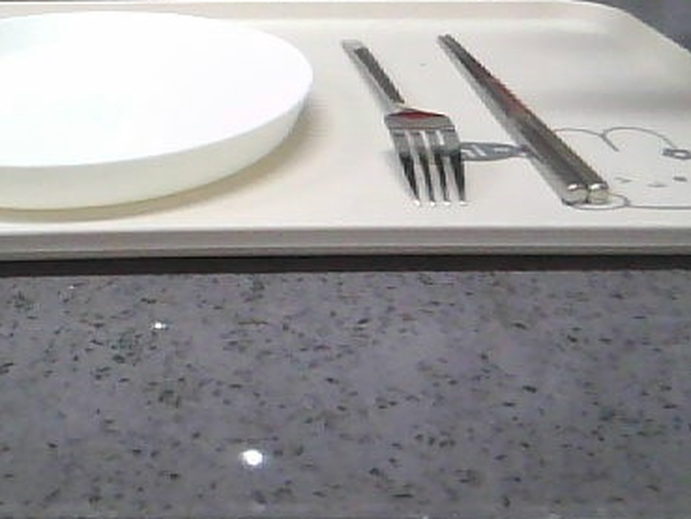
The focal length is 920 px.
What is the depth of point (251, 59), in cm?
41.5
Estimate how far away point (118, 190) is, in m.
0.288
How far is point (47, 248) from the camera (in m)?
0.260
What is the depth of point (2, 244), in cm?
25.9
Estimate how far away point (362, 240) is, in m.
0.261
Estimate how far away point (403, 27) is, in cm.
49.9
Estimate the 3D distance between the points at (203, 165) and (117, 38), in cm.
16.7
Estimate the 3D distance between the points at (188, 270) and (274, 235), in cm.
2.9
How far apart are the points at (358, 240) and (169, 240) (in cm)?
5.4
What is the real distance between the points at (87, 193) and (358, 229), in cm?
8.6
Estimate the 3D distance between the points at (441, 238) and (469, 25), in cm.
26.7
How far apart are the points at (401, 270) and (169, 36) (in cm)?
21.3
